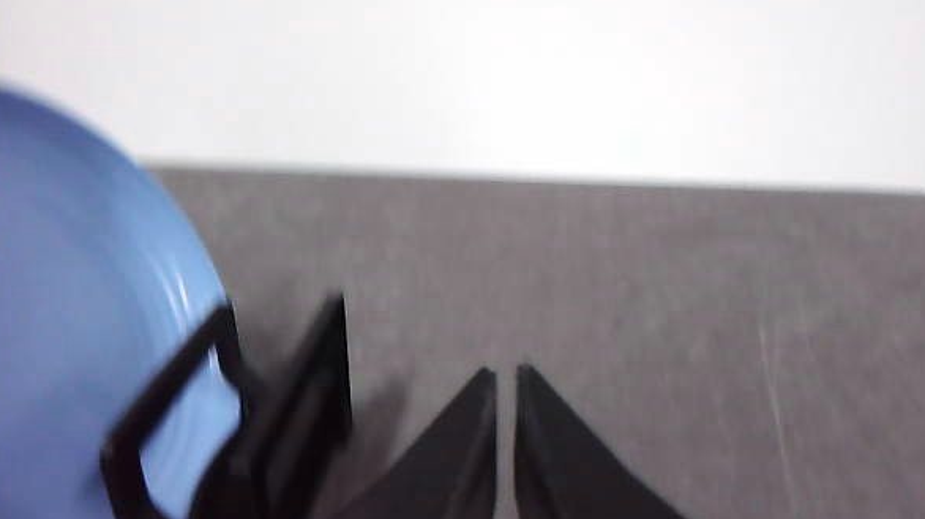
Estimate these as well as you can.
Query: In this image, how far are the gripper's fingertips from the blue plate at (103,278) (cm)? Roughly is fine. Say it as you would aloud.
Result: twenty-nine centimetres
